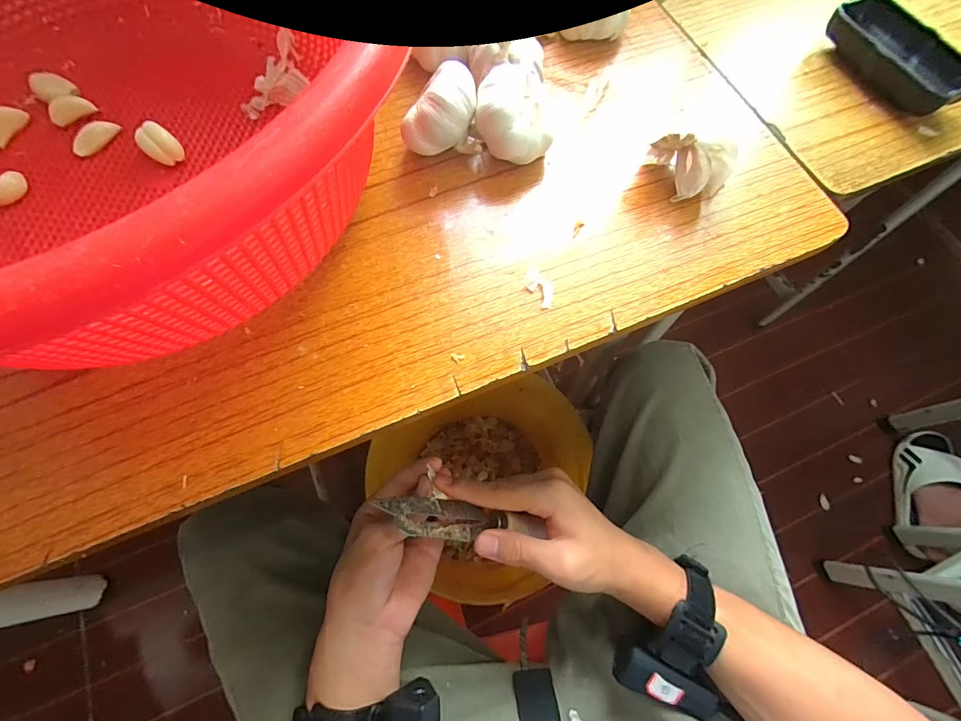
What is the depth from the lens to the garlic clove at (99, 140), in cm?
27.0
